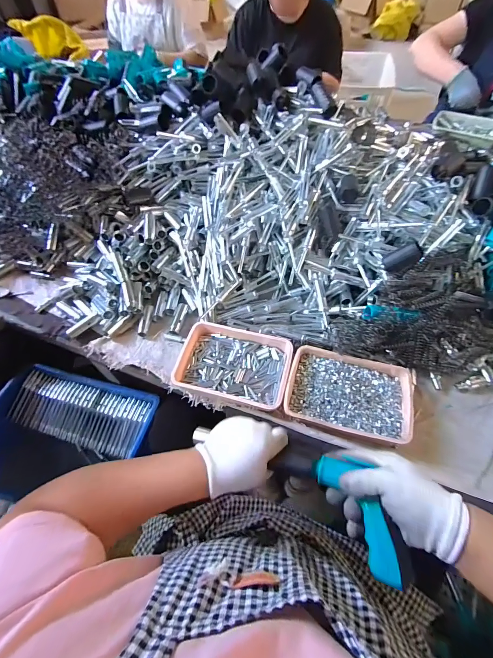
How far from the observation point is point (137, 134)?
0.70 metres

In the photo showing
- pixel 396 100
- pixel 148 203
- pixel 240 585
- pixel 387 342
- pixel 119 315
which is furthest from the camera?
pixel 396 100

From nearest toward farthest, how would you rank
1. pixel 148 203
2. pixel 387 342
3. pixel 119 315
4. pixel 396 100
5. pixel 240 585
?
pixel 240 585 → pixel 387 342 → pixel 119 315 → pixel 148 203 → pixel 396 100

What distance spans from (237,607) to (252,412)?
294 mm

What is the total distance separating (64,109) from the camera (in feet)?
2.41

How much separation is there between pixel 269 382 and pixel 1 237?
2.379 ft

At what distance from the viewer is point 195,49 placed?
1.45 metres

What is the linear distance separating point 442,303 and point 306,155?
404mm

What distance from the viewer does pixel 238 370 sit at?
56.9 centimetres

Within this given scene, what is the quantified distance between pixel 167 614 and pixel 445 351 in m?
0.57

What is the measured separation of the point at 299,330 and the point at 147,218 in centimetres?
41.0

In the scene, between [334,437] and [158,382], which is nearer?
[334,437]

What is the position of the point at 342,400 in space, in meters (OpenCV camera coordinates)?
(0.164, 0.122, 0.520)

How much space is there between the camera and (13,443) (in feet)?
2.61

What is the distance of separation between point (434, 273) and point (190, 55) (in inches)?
64.81

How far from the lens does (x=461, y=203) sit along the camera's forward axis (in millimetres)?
583

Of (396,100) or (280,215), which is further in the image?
(396,100)

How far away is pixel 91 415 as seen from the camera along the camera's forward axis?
2.506ft

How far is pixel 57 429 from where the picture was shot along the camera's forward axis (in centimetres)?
77.8

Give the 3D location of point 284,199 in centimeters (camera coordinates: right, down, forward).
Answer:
(7.9, -26.6, 62.2)

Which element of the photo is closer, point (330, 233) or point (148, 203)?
point (330, 233)

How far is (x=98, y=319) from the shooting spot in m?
0.63

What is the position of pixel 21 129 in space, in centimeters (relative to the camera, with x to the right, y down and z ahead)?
(-52.0, -46.1, 70.0)
